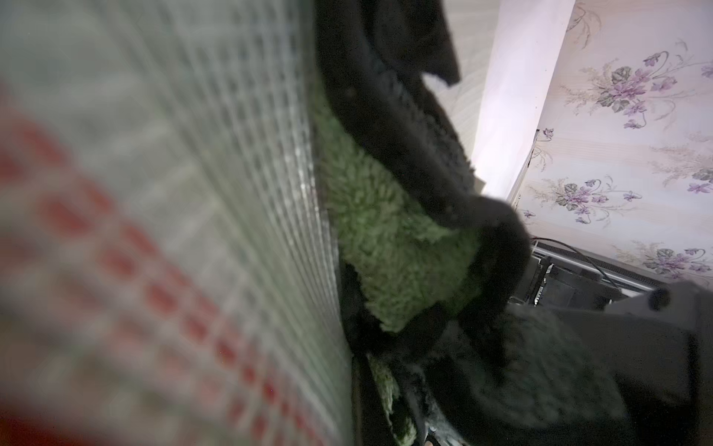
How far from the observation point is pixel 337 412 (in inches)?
2.55

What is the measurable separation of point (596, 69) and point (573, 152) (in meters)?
0.154

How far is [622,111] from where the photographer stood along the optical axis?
454 mm

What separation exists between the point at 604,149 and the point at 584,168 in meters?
0.049

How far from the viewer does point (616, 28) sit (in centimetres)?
40.0

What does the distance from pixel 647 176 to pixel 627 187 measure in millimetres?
33

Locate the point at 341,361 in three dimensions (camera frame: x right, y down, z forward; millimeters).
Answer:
(-4, 43, 82)

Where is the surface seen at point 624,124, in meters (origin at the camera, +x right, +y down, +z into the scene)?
(0.507, -0.167, 0.463)

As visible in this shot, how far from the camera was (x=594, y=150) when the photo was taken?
51.3cm

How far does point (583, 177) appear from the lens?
55.5cm

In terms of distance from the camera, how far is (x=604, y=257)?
633 mm

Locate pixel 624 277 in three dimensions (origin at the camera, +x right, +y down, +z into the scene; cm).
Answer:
(66.1, 13.2, 60.6)

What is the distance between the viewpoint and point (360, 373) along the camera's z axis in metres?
0.081

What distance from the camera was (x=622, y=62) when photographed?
419mm

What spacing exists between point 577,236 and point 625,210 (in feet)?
0.378

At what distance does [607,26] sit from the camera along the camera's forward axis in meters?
0.405

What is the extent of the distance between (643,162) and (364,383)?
2.306 ft
